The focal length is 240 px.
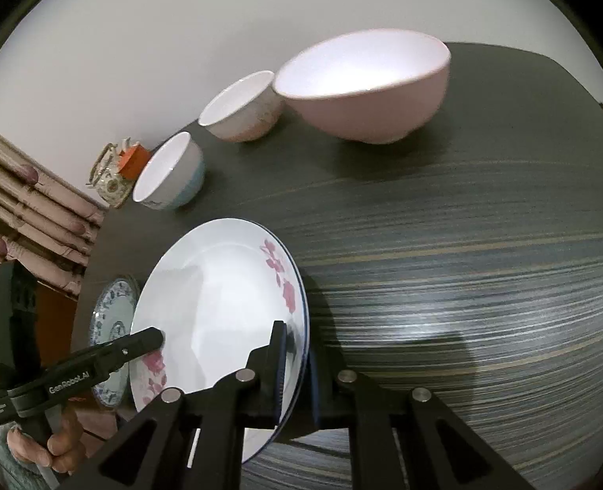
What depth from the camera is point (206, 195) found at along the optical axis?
28.3cm

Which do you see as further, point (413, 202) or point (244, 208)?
point (244, 208)

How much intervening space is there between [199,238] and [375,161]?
156mm

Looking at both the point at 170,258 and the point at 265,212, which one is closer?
the point at 170,258

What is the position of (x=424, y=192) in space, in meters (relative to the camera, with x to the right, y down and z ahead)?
(0.091, -0.040, 0.162)

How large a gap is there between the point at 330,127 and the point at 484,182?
125mm

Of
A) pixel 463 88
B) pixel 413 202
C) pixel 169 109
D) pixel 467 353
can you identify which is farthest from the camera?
pixel 169 109

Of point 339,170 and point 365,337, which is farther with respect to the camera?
point 339,170

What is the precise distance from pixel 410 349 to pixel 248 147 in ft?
0.915

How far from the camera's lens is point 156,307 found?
176 mm

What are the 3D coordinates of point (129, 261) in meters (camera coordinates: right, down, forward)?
(-0.280, 0.023, 0.325)

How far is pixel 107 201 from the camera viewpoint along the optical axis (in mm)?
458

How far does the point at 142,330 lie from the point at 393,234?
0.680 ft

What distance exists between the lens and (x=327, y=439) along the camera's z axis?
0.380ft

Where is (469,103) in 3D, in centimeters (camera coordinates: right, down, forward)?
(17.3, -14.8, 17.4)

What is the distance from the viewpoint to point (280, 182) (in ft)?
0.757

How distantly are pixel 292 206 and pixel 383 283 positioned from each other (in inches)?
4.10

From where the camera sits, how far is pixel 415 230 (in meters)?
0.154

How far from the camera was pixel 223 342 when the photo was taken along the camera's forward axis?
0.151m

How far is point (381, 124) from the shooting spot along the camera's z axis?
0.144 m

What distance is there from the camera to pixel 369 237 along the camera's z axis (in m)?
0.167

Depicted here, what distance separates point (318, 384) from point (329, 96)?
14.8 centimetres

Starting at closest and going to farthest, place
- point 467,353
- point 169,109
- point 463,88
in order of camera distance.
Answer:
point 467,353, point 463,88, point 169,109
